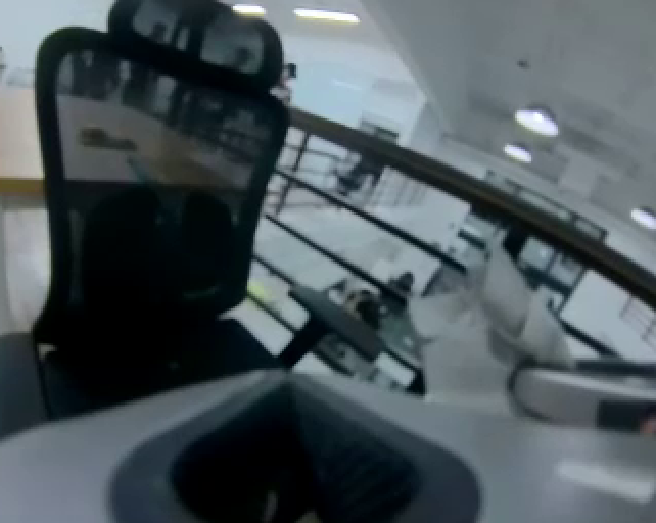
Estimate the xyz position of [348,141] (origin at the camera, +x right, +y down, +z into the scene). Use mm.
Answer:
(68, -358, 883)

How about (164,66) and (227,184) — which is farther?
(227,184)

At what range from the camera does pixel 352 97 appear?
465.9 centimetres

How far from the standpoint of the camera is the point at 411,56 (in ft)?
9.613

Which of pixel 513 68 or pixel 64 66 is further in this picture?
pixel 513 68

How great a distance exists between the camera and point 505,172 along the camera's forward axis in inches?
213.97

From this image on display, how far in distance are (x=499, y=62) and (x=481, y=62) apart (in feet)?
0.835

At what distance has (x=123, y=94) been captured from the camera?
1.225 ft

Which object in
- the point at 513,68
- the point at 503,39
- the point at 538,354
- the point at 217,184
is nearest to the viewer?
the point at 538,354

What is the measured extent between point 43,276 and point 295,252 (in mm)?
1895

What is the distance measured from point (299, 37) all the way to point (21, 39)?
481.8 centimetres

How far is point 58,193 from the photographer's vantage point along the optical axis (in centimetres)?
34.3

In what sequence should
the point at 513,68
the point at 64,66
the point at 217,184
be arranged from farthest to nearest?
the point at 513,68 → the point at 217,184 → the point at 64,66

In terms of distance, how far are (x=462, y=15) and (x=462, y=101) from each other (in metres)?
2.161

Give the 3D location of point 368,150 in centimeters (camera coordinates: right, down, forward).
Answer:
(12.4, -32.1, 85.8)

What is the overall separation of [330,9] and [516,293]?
5358 mm

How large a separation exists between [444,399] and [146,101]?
55.2 cm

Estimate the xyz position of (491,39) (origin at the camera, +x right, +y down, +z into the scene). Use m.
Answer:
(2.050, -2.551, 2.953)

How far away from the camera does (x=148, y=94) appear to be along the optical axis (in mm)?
403

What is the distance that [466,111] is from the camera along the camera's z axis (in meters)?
4.785

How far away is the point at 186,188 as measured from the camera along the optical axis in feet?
1.691

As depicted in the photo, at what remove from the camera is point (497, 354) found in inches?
7.04

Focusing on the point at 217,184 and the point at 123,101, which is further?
the point at 217,184
